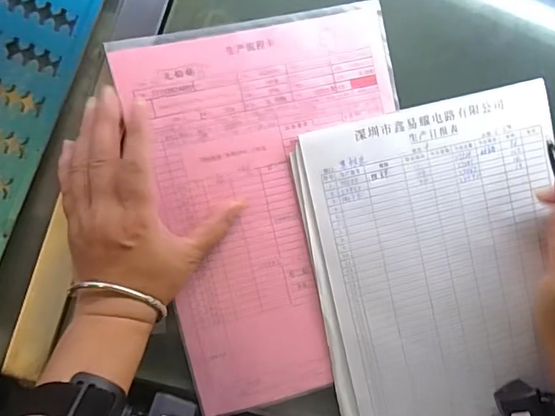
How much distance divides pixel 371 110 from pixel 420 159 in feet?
0.188

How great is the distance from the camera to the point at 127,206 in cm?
34.2

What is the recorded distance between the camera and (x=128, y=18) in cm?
37.2

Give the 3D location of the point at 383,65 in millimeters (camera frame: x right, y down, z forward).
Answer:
(89, -117, 382)

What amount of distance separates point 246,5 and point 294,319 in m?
0.259

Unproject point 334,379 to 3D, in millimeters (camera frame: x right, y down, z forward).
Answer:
(49, 146, 398)

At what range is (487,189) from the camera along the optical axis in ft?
1.268

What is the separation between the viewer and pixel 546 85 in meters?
0.381

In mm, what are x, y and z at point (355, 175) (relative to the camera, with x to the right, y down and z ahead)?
(65, -26, 380)

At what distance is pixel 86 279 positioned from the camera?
0.351 metres

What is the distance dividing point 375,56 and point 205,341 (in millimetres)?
271

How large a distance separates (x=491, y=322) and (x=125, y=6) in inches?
15.51

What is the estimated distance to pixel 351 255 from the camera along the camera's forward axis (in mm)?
384

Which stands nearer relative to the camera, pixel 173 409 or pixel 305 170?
pixel 173 409

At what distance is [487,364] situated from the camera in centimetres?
39.8

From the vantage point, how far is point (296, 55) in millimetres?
379

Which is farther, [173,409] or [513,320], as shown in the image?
[513,320]

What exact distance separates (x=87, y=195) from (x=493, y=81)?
1.090 feet

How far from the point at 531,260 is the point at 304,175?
21.2cm

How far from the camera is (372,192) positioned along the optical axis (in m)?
0.382

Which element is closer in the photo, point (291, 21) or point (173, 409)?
point (173, 409)
